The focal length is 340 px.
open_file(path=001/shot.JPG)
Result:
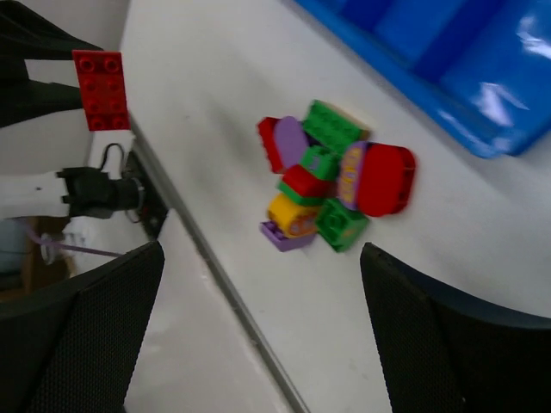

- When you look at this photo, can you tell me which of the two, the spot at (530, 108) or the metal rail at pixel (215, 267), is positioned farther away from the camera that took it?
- the metal rail at pixel (215, 267)
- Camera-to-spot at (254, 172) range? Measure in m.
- 0.449 m
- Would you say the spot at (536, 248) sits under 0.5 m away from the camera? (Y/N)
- Y
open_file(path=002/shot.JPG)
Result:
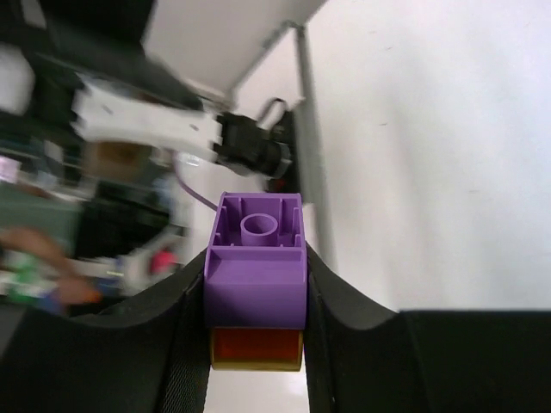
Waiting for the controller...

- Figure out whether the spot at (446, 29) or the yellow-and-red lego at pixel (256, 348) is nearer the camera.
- the yellow-and-red lego at pixel (256, 348)
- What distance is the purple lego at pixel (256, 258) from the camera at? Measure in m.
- 0.109 m
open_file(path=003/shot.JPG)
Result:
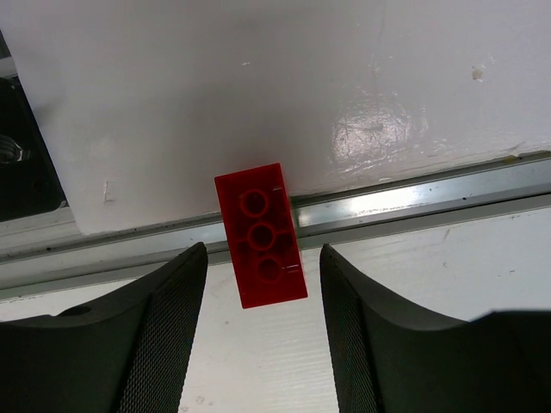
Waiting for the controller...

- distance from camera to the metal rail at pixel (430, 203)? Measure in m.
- 0.181 m
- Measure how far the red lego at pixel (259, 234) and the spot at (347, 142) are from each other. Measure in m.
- 0.063 m
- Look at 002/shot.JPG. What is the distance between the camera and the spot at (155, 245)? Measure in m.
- 1.035 m
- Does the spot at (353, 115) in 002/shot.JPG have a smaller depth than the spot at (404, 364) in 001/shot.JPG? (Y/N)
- N
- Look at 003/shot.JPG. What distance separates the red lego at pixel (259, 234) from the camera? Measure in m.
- 0.157 m
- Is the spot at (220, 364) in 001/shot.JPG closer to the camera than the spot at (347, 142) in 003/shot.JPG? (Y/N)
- N
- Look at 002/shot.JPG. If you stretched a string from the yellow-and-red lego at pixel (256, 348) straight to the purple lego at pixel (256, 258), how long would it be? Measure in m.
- 0.030 m
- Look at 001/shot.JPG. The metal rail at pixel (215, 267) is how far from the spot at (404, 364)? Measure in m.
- 0.456 m
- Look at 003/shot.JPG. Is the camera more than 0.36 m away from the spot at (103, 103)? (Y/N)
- N
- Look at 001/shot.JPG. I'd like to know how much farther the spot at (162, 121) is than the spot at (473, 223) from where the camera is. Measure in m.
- 0.345 m
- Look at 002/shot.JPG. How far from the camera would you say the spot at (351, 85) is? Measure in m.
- 0.521 m
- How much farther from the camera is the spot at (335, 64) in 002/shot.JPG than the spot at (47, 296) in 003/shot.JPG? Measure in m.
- 0.348 m
